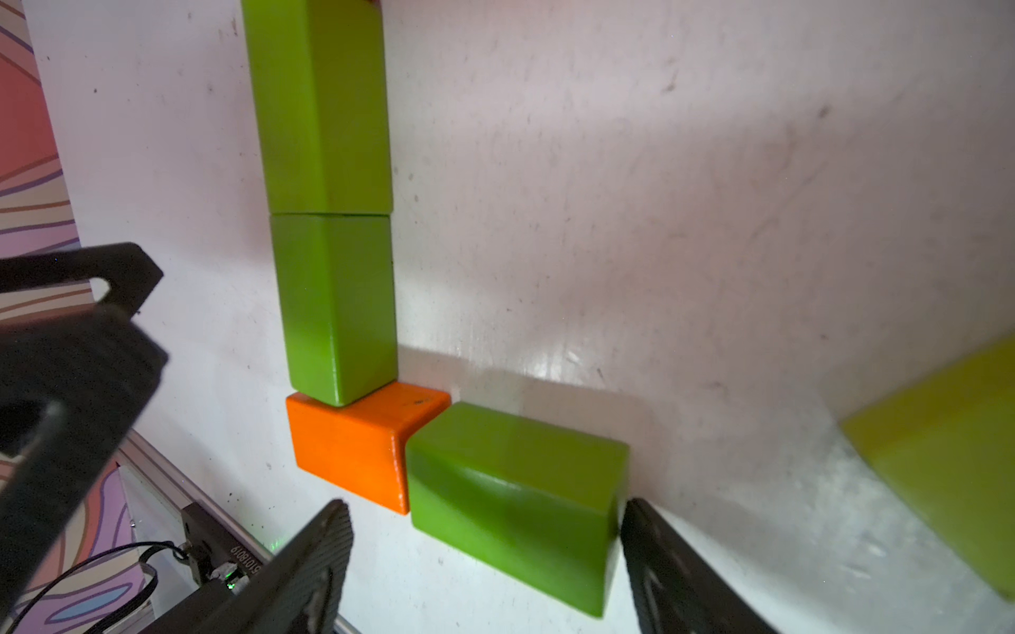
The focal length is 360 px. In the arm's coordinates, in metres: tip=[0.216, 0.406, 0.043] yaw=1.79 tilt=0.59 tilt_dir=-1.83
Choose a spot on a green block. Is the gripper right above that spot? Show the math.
Green block: at (510, 493)
Where the gripper would land: (499, 513)
Gap right in the picture ≈ 0.004 m
Gap up in the picture ≈ 0.007 m
Picture right, in the arm's axes = (cos(yaw), sin(yaw)) = (cos(1.79), sin(1.79)) = (-0.217, 0.976)
Picture up, in the arm's axes = (-sin(yaw), cos(yaw)) = (-0.976, -0.217)
Move = gap right * picture right + gap up * picture up = 0.004 * (-0.217, 0.976) + 0.007 * (-0.976, -0.217) = (-0.008, 0.002) m
Target = tip + move = (0.216, 0.406) + (-0.008, 0.002) = (0.208, 0.408) m
Distance to move = sqrt((-0.008)^2 + 0.002^2) = 0.008 m
Lined up (within 0.02 m)? 0.008 < 0.02, so yes
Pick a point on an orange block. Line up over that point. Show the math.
Orange block: at (351, 445)
Where the gripper would land: (499, 513)
Gap right in the picture ≈ -0.060 m
Gap up in the picture ≈ 0.001 m
Picture right, in the arm's axes = (cos(yaw), sin(yaw)) = (cos(1.79), sin(1.79)) = (-0.217, 0.976)
Picture up, in the arm's axes = (-sin(yaw), cos(yaw)) = (-0.976, -0.217)
Move = gap right * picture right + gap up * picture up = -0.060 * (-0.217, 0.976) + 0.001 * (-0.976, -0.217) = (0.012, -0.059) m
Target = tip + move = (0.216, 0.406) + (0.012, -0.059) = (0.228, 0.347) m
Distance to move = sqrt(0.012^2 + (-0.059)^2) = 0.060 m
Lined up to begin with (within 0.02 m)? 0.060 >= 0.02, so no
